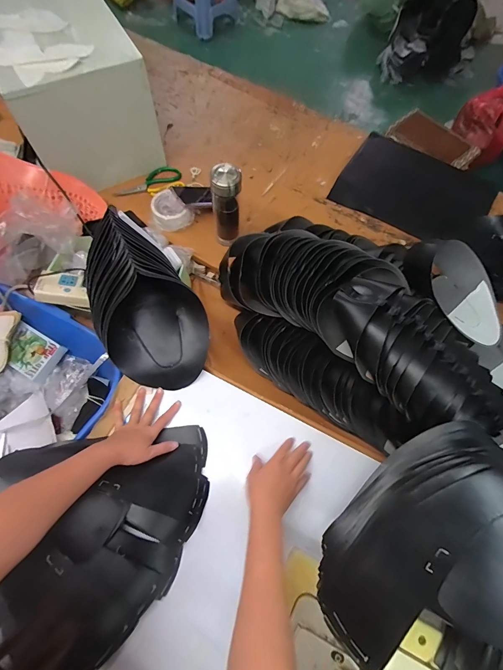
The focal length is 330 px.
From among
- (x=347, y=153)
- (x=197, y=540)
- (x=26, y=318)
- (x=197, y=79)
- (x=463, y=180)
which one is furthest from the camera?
(x=463, y=180)

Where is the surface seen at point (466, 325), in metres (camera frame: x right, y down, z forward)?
(0.427, -0.019, 0.664)

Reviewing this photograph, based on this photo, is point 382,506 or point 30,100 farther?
point 30,100

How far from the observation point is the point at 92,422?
60.6 cm

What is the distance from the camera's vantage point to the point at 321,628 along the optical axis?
0.504 meters

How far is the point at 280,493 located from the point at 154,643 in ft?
0.938

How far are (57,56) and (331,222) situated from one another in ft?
2.424

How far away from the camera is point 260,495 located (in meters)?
0.514

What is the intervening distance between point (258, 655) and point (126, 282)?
1.742 ft

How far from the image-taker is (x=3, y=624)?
16.34 inches

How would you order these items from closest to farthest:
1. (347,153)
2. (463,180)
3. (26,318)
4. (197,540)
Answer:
(197,540), (26,318), (347,153), (463,180)

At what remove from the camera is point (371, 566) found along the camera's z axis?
0.398 m

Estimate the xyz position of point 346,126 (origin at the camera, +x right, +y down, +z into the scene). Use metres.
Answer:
(0.307, -0.675, 1.083)

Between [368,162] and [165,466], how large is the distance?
99.7 centimetres

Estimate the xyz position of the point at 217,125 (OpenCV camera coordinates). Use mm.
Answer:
(-109, -676, 1080)

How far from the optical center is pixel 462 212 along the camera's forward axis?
3.935ft

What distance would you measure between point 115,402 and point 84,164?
0.669 m

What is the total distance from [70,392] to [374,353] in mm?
598

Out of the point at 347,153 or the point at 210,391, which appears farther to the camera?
the point at 347,153

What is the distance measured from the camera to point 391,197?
3.355 feet

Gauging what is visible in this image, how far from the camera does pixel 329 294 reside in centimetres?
62.9

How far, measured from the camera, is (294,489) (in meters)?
0.555

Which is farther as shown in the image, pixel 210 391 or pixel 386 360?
pixel 210 391
